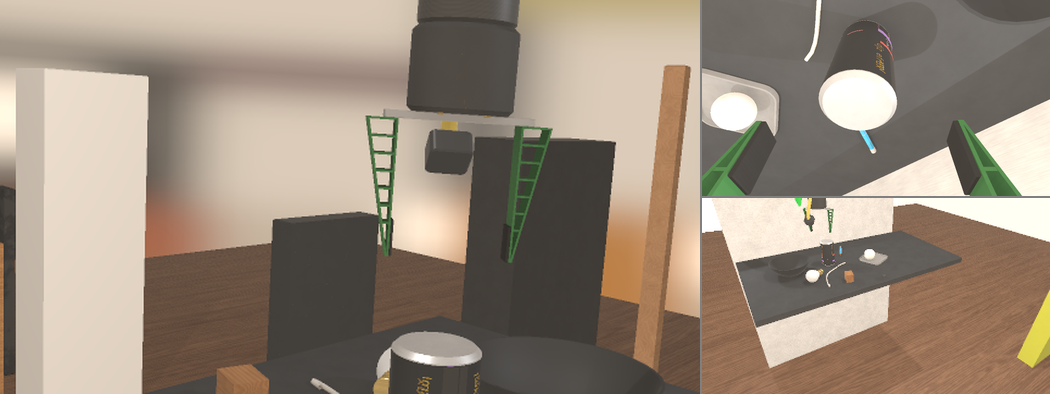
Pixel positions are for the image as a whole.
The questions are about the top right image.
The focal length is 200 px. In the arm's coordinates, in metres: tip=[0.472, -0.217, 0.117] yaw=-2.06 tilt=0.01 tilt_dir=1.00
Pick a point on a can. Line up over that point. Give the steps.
Can: at (861, 79)
Spot straight below the gripper: (872, 17)
Error right in the picture ≈ -0.005 m
Error up in the picture ≈ -0.007 m
Picture right, in the arm's axes = (cos(yaw), sin(yaw)) = (cos(-2.06), sin(-2.06)) = (-0.470, -0.883)
Picture up, in the arm's axes = (-sin(yaw), cos(yaw)) = (0.883, -0.470)
Move = error right × picture right + error up × picture up = -0.005 × (-0.470, -0.883) + (-0.007) × (0.883, -0.470) = (-0.004, 0.008) m
New position = tip + move = (0.472, -0.217) + (-0.004, 0.008) = (0.468, -0.209) m
Distance to move = √((-0.004)² + 0.008²) = 0.009 m
Lined up before the move (within 0.02 m)? 0.009 < 0.02, so yes
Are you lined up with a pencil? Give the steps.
Pencil: at (868, 141)
Spot straight below the gripper: (872, 17)
Error right in the picture ≈ -0.014 m
Error up in the picture ≈ -0.222 m
Picture right, in the arm's axes = (cos(yaw), sin(yaw)) = (cos(-2.06), sin(-2.06)) = (-0.470, -0.883)
Picture up, in the arm's axes = (-sin(yaw), cos(yaw)) = (0.883, -0.470)
Move = error right × picture right + error up × picture up = -0.014 × (-0.470, -0.883) + (-0.222) × (0.883, -0.470) = (-0.189, 0.117) m
New position = tip + move = (0.472, -0.217) + (-0.189, 0.117) = (0.283, -0.100) m
Distance to move = √((-0.189)² + 0.117²) = 0.222 m
Lined up (within 0.02 m)? 0.222 ≥ 0.02, so no
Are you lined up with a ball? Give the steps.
Ball: at (733, 111)
Spot straight below the gripper: (872, 17)
Error right in the picture ≈ -0.194 m
Error up in the picture ≈ -0.109 m
Picture right, in the arm's axes = (cos(yaw), sin(yaw)) = (cos(-2.06), sin(-2.06)) = (-0.470, -0.883)
Picture up, in the arm's axes = (-sin(yaw), cos(yaw)) = (0.883, -0.470)
Move = error right × picture right + error up × picture up = -0.194 × (-0.470, -0.883) + (-0.109) × (0.883, -0.470) = (-0.005, 0.223) m
New position = tip + move = (0.472, -0.217) + (-0.005, 0.223) = (0.467, 0.006) m
Distance to move = √((-0.005)² + 0.223²) = 0.223 m
Lined up (within 0.02 m)? 0.223 ≥ 0.02, so no
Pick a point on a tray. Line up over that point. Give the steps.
Tray: at (748, 87)
Spot straight below the gripper: (872, 17)
Error right in the picture ≈ -0.195 m
Error up in the picture ≈ -0.102 m
Picture right, in the arm's axes = (cos(yaw), sin(yaw)) = (cos(-2.06), sin(-2.06)) = (-0.470, -0.883)
Picture up, in the arm's axes = (-sin(yaw), cos(yaw)) = (0.883, -0.470)
Move = error right × picture right + error up × picture up = -0.195 × (-0.470, -0.883) + (-0.102) × (0.883, -0.470) = (0.002, 0.220) m
New position = tip + move = (0.472, -0.217) + (0.002, 0.220) = (0.474, 0.003) m
Distance to move = √(0.002² + 0.220²) = 0.220 m
Lined up before the move (within 0.02 m)? 0.220 ≥ 0.02, so no
